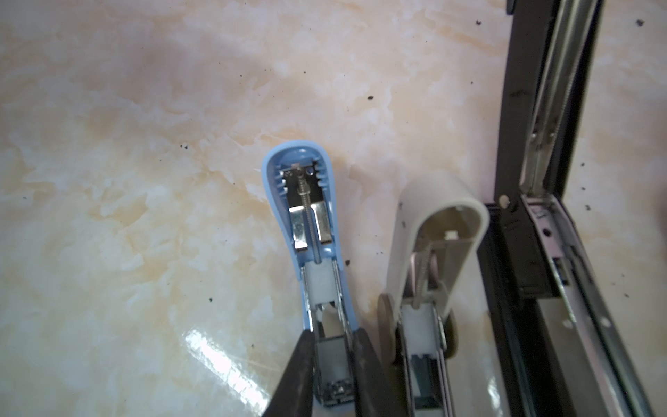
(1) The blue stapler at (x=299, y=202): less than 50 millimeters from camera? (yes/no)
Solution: no
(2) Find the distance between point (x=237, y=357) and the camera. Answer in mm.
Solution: 113 millimeters
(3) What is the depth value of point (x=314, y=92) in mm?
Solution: 167 millimeters
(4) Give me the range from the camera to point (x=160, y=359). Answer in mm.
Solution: 114 millimeters
